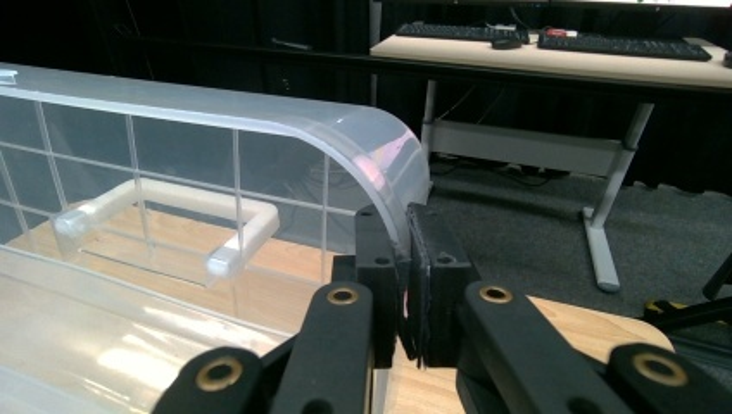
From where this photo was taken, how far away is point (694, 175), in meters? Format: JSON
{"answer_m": 1.83}
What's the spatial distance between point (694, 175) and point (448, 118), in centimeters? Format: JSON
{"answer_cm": 125}
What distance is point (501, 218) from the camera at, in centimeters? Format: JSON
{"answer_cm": 171}
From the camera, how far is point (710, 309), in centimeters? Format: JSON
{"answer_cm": 103}
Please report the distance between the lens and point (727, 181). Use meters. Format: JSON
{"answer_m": 1.81}
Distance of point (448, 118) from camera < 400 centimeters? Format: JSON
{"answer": true}
